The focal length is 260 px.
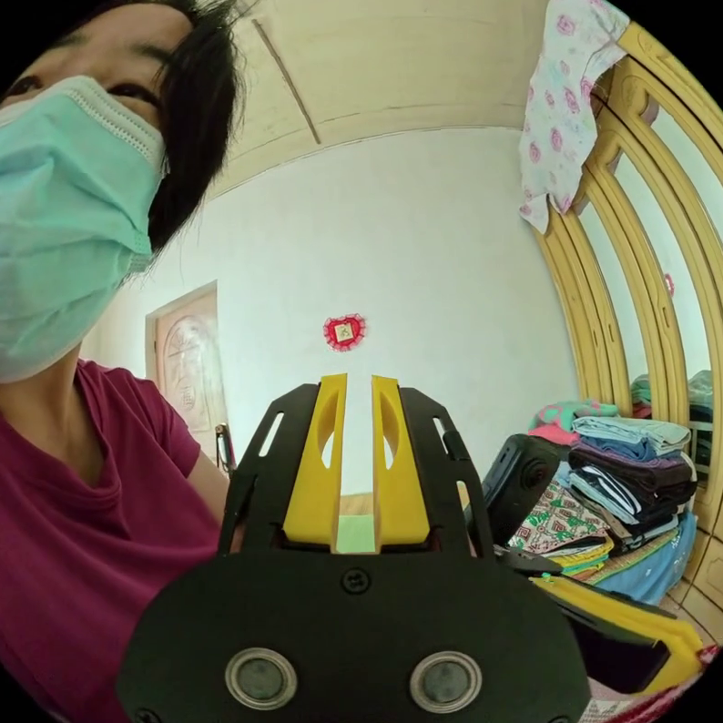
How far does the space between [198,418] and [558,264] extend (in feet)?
12.630

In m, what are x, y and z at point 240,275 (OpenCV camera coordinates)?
(-1.285, -0.941, 2.526)

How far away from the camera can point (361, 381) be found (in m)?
2.114

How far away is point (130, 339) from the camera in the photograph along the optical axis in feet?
9.398

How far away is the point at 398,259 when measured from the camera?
216.2cm

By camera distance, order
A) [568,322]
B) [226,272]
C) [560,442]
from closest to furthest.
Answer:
[560,442] < [568,322] < [226,272]

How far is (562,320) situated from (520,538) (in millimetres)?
1934

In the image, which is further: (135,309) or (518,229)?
(135,309)

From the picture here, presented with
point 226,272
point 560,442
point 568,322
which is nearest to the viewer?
point 560,442

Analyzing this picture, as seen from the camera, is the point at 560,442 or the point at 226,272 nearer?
the point at 560,442

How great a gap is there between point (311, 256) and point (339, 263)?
302mm

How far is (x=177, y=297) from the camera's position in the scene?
108.14 inches

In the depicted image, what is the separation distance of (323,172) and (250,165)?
1057 mm

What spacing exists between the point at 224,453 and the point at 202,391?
0.812 meters

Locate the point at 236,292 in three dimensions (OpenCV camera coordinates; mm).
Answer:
(-1323, -748, 2516)

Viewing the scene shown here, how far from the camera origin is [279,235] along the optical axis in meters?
2.471

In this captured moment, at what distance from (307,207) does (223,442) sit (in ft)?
8.389

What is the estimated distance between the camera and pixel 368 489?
1952 mm

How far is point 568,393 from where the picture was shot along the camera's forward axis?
1.754 meters

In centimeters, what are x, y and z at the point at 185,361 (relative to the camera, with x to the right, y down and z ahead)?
(-212.8, -4.1, 269.9)

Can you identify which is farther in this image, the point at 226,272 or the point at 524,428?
the point at 226,272

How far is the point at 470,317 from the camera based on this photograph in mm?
1994

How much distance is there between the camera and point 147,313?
284.6cm
